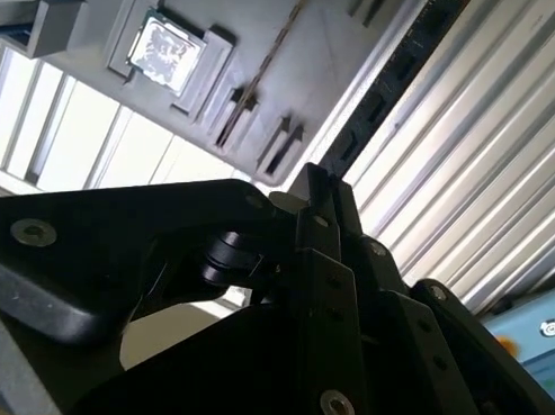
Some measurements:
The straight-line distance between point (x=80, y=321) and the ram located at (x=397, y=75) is 12 centimeters.
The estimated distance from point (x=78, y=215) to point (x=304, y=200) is 7 centimeters.
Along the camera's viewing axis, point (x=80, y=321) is 7 centimeters out.
